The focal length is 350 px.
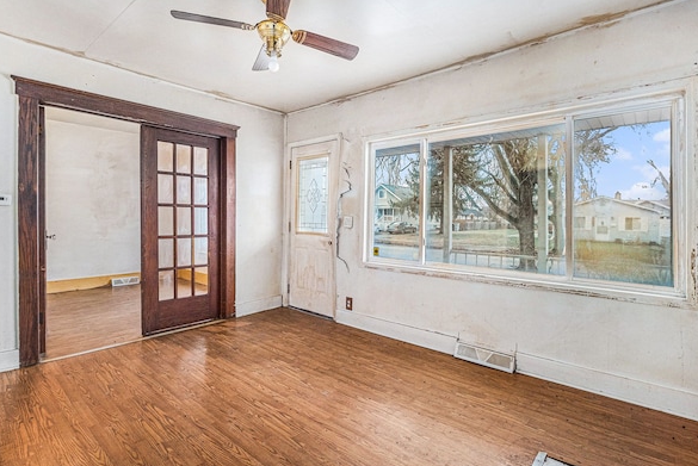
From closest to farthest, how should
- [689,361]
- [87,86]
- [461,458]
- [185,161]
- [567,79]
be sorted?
1. [461,458]
2. [689,361]
3. [567,79]
4. [87,86]
5. [185,161]

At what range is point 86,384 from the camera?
107 inches

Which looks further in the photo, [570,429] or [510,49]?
[510,49]

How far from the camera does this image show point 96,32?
276 centimetres

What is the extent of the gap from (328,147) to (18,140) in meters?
2.89

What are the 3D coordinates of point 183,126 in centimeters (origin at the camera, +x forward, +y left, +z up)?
(389, 182, 117)

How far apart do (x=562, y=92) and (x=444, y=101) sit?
3.34 ft

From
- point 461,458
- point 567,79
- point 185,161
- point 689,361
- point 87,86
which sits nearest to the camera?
point 461,458

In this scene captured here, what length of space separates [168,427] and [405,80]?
3543 millimetres

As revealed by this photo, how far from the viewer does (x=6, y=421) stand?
2233 mm

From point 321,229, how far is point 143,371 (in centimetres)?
239

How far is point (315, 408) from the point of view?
240 cm

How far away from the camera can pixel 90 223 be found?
19.8 feet

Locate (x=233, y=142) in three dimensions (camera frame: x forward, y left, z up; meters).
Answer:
(4.36, 1.42, 1.12)

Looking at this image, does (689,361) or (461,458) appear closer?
(461,458)

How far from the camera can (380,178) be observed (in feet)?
13.2

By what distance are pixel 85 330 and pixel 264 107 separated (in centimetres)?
329

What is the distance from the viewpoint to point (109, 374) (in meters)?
2.87

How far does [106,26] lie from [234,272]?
8.96 ft

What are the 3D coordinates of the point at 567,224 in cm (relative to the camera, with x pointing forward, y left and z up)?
(275, -173, 7)

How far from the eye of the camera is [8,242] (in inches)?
116

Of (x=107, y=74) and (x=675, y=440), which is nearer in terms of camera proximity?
(x=675, y=440)

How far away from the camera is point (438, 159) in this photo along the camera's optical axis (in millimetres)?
3582
